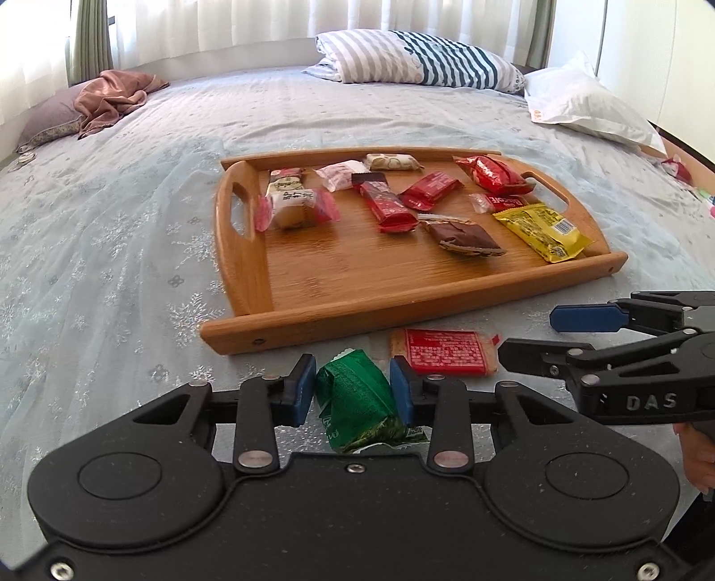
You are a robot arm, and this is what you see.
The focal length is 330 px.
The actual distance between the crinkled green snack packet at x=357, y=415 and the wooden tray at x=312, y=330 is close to 66mm.
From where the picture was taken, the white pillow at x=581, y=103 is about 735mm away.
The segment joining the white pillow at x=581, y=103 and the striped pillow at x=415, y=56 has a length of 606mm.
